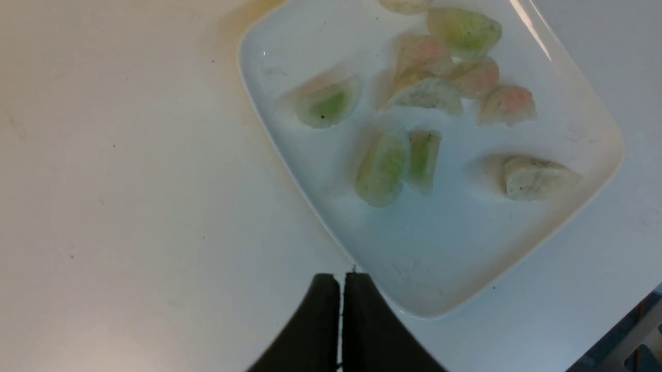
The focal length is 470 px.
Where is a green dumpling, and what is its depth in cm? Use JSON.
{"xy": [469, 31], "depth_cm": 33.2}
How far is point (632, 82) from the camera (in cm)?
39.2
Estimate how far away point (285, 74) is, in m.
0.316
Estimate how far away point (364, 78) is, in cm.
33.0
